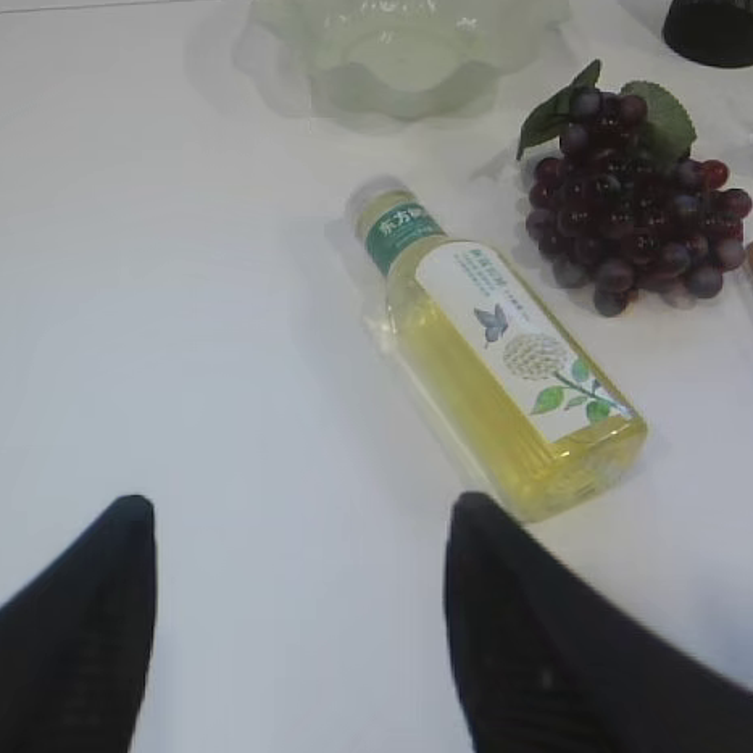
- sideways alignment to the green leaf at 666,136 (cm): 22 to the right
- jaw tips to the bottle at 552,431 forward along the approach axis (cm): 20
- the bottle at 552,431 offset left or right of the gripper (cm): 11 to the right
- tool tip to the green leaf at 666,136 along axis (cm): 39
